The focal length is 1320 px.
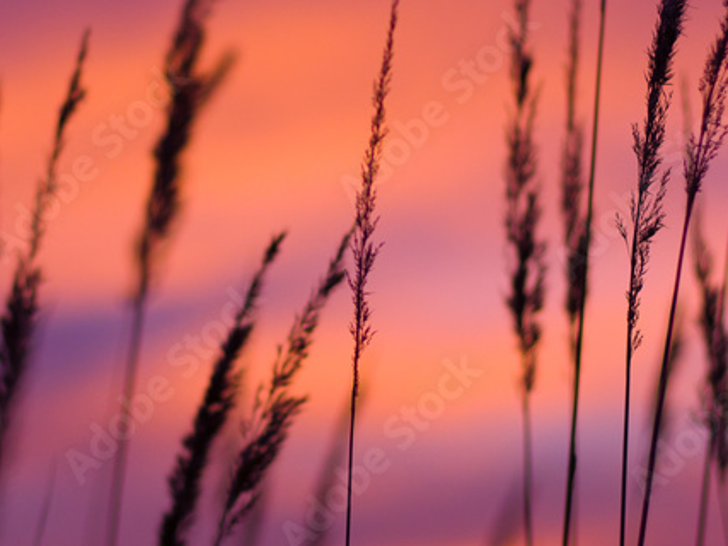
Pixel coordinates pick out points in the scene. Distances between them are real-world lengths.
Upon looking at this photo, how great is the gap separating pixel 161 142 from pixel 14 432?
1012 mm

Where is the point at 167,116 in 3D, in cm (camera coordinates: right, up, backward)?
(-47, 37, -312)

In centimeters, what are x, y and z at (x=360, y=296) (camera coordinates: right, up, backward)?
(-1, -4, -244)

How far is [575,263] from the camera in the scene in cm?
333

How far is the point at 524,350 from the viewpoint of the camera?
3.62 m

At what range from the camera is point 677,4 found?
2447mm

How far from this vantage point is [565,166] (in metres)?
3.75

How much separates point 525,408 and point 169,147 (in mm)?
1218

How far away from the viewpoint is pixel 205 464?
2.56 m

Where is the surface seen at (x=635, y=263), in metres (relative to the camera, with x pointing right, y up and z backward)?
(0.49, 0.02, -2.44)

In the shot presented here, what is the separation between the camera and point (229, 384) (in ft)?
8.39

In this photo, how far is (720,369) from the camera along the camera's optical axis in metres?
3.70

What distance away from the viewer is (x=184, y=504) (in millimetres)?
2568

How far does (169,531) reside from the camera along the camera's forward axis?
2568 mm
